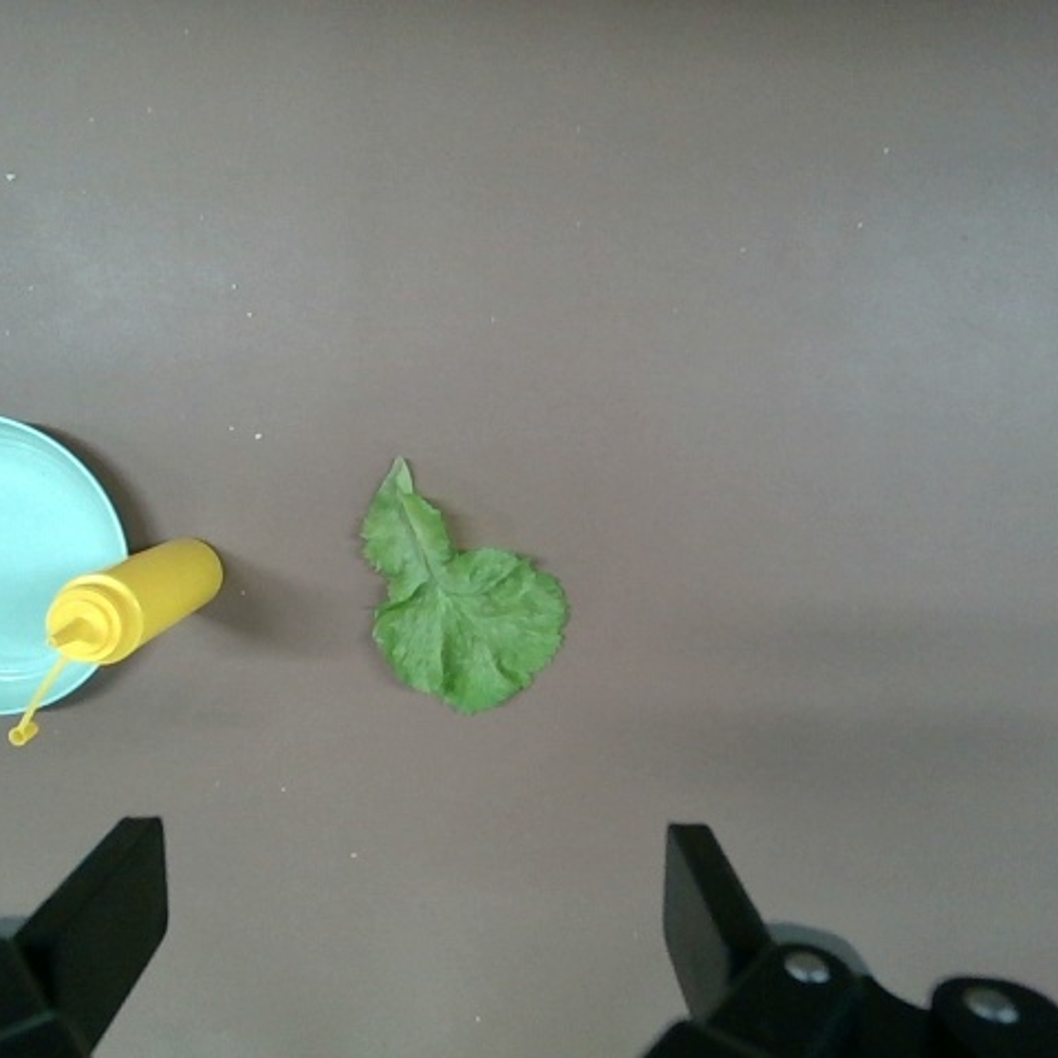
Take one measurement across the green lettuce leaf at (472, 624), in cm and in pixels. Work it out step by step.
True size ≈ 14.2 cm
Edge pixels: (364, 540), (535, 673)
Size in pixels = √((535 - 364)² + (673 - 540)²) = 217 px
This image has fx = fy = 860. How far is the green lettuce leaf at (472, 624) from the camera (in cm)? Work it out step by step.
Distance = focal length × true size / size in pixels = 860 × 14.2 / 217 = 56.3 cm
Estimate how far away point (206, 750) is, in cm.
58.6
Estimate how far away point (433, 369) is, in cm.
54.2
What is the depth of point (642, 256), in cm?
52.7
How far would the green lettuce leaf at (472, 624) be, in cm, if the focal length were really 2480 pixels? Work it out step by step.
Distance = focal length × true size / size in pixels = 2480 × 14.2 / 217 = 162.3 cm
